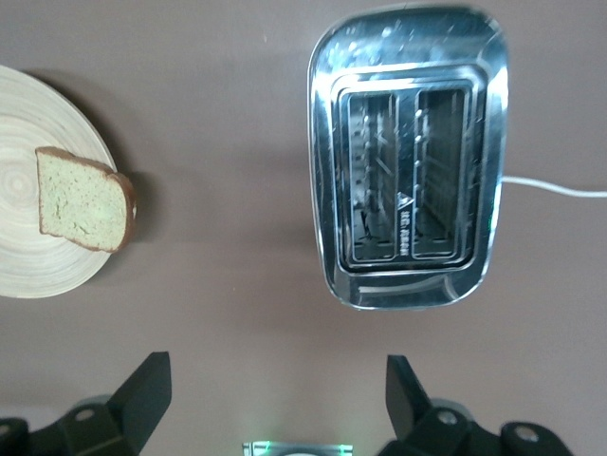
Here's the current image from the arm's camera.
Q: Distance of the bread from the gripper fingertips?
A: That's about 40.8 centimeters.
